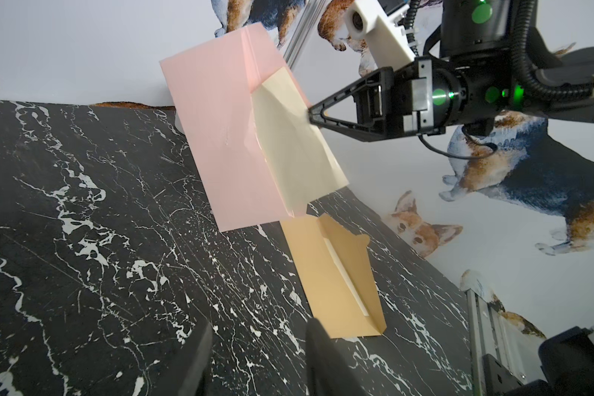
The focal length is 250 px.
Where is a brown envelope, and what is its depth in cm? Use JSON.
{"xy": [332, 278], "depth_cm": 39.7}
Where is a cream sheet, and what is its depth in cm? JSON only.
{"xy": [291, 142], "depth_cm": 25.8}
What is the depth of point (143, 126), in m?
0.467
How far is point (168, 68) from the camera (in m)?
0.260
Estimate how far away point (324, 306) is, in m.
0.347
